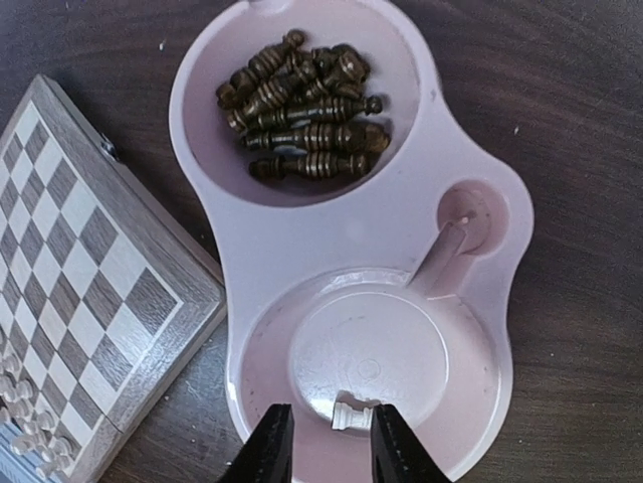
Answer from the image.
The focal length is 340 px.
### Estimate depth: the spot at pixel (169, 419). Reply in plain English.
It's about 8.2 inches away.

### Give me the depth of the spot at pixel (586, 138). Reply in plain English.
That's 7.0 inches.

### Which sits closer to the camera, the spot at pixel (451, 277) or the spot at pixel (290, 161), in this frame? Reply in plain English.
I'd say the spot at pixel (451, 277).

